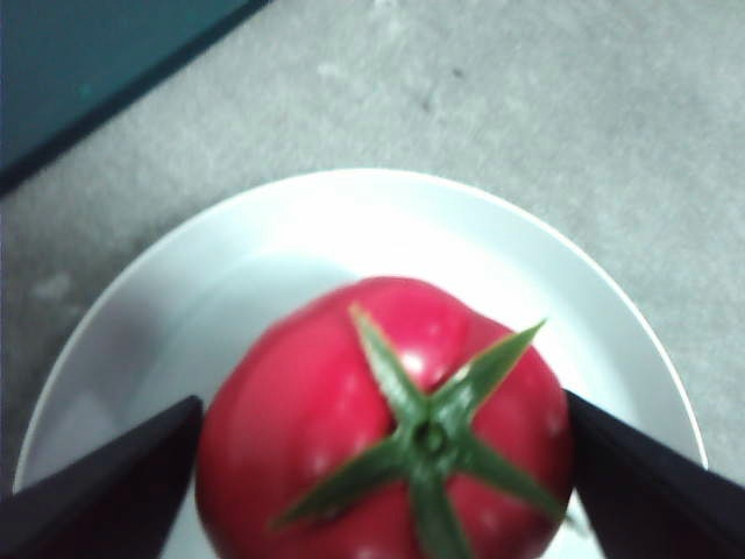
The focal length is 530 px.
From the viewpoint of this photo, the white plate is 0.16 m away.
